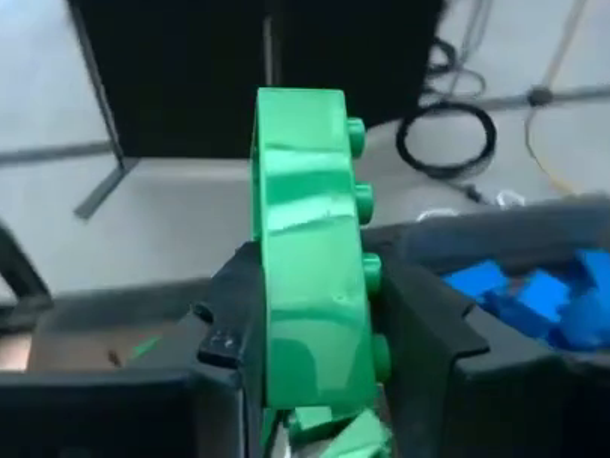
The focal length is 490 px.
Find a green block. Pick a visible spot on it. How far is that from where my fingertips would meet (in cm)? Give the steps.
Where the fingertips would meet: at (308, 276), depth ≈ 11.0 cm
Green block: at (303, 262), depth ≈ 9.3 cm
Forward = object depth - fingertip depth = 9.3 - 11.0 = -1.7 cm
Right of the fingertips ≈ -0.2 cm
Down from the fingertips ≈ -0.5 cm
Straight-line distance = √(forward² + right² + down²) = √((-1.7)² + (-0.2)² + (-0.5)²) = 1.8 cm
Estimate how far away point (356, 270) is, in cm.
9.2
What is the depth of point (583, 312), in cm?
29.4
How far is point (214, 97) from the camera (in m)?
1.419
